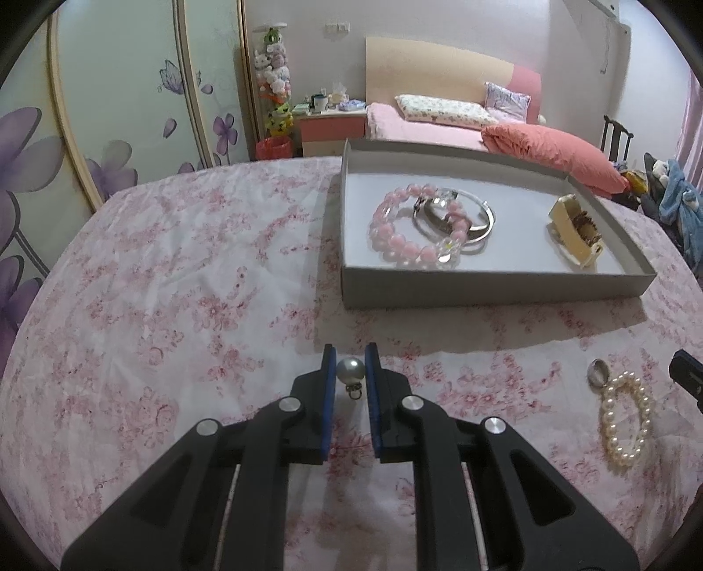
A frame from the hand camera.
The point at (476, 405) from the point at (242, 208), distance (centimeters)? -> 25.1 centimeters
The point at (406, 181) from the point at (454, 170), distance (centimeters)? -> 7.0 centimeters
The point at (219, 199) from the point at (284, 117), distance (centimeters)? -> 173.5 centimeters
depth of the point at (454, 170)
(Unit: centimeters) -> 27.9 centimeters
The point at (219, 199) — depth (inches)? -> 10.0 inches
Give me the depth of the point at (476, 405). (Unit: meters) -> 0.120 meters
